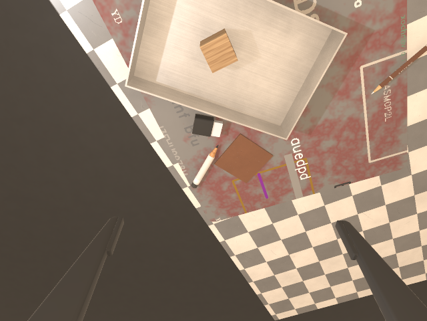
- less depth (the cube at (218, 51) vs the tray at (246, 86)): cube
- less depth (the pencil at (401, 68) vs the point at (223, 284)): pencil at (401, 68)
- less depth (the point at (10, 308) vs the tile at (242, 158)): tile at (242, 158)
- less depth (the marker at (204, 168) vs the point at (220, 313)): marker at (204, 168)
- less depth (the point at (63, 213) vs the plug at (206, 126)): plug at (206, 126)
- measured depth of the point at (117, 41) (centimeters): 38.3
